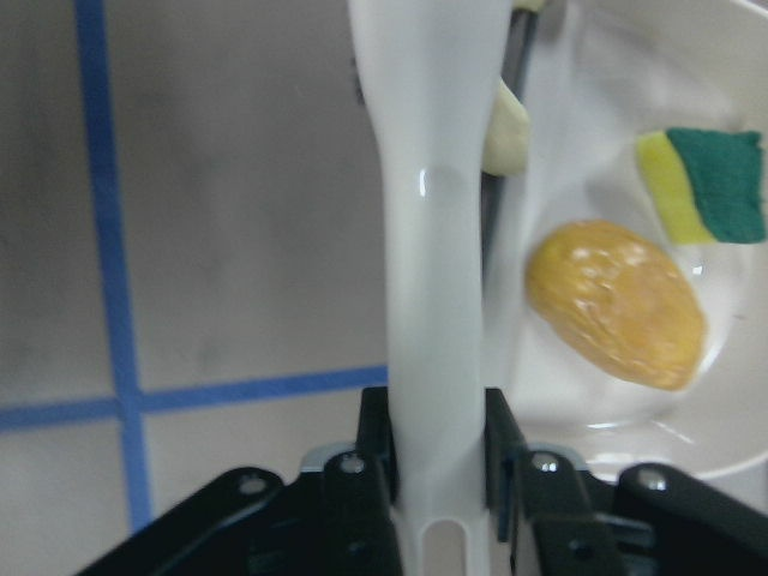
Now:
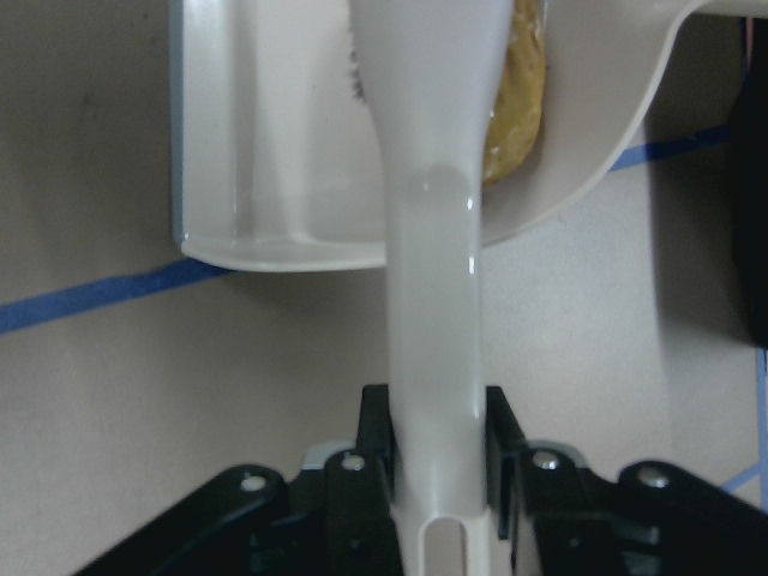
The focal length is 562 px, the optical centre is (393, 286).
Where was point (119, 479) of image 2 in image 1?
hidden
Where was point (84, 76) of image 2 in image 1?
hidden
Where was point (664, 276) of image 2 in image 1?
out of view
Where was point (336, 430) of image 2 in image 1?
hidden
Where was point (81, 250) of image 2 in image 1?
hidden
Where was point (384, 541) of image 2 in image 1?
on the gripper
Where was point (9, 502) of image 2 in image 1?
hidden
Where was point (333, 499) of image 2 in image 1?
on the gripper
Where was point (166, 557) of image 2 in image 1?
on the gripper
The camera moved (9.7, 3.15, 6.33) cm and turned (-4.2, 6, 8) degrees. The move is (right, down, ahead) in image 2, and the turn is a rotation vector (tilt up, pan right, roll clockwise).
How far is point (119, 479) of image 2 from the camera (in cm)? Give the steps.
Same point in image 1: hidden, so can't triangulate
Depth: about 21.5 cm
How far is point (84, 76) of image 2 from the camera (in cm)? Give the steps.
Same point in image 1: hidden, so can't triangulate
Depth: about 19.0 cm
